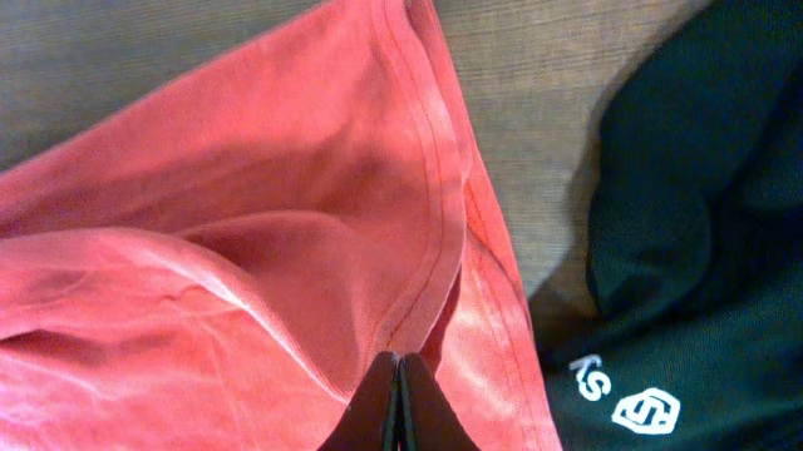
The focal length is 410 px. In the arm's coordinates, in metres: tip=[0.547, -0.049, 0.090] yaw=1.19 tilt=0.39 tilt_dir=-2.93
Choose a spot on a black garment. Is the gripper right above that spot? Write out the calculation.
Black garment: at (695, 219)
Going straight down, the gripper lands at: (439, 290)
Offset right in the image ≈ 0.091 m
Offset up in the image ≈ 0.032 m
Image right, in the arm's axes = (cos(yaw), sin(yaw)) = (cos(1.19), sin(1.19)) = (0.372, 0.928)
Image up, in the arm's axes = (-sin(yaw), cos(yaw)) = (-0.928, 0.372)
Move = offset right × image right + offset up × image up = 0.091 × (0.372, 0.928) + 0.032 × (-0.928, 0.372) = (0.004, 0.096) m
Target = tip + move = (0.547, -0.049) + (0.004, 0.096) = (0.551, 0.047) m
Length of the move = √(0.004² + 0.096²) = 0.096 m
Lined up (within 0.02 m)? 0.096 ≥ 0.02, so no
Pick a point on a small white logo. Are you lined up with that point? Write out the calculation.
Small white logo: at (648, 411)
Going straight down, the gripper lands at: (439, 290)
Offset right in the image ≈ 0.080 m
Offset up in the image ≈ -0.041 m
Image right, in the arm's axes = (cos(yaw), sin(yaw)) = (cos(1.19), sin(1.19)) = (0.372, 0.928)
Image up, in the arm's axes = (-sin(yaw), cos(yaw)) = (-0.928, 0.372)
Move = offset right × image right + offset up × image up = 0.080 × (0.372, 0.928) + (-0.041) × (-0.928, 0.372) = (0.068, 0.059) m
Target = tip + move = (0.547, -0.049) + (0.068, 0.059) = (0.615, 0.010) m
Length of the move = √(0.068² + 0.059²) = 0.090 m
Lined up (within 0.02 m)? 0.090 ≥ 0.02, so no
